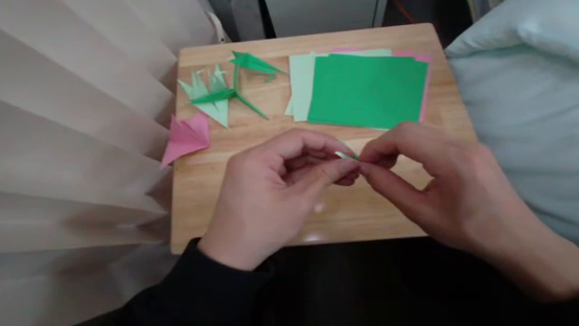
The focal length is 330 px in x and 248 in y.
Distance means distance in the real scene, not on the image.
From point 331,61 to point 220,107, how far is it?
18.7cm

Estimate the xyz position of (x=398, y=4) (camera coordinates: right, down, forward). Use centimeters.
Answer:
(32.8, -63.6, 94.2)

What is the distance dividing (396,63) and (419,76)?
42 mm

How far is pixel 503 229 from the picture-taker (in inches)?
7.26

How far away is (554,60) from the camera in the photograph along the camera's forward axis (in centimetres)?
36.5

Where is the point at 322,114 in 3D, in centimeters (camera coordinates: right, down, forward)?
(4.7, -8.9, 45.1)

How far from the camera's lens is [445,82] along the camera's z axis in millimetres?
447

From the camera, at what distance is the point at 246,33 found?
2.758 feet

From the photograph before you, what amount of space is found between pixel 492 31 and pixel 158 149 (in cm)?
47.7

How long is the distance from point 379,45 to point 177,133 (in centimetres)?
33.7

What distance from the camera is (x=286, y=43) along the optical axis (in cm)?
49.8

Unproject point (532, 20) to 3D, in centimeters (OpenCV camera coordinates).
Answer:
(25.7, -20.0, 32.5)

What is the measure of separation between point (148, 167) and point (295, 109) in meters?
0.22

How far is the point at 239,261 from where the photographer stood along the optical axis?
209mm

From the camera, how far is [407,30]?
0.48 metres

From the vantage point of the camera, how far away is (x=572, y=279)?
180 mm

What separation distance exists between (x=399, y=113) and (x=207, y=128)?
267 mm

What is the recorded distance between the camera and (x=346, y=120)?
17.45 inches
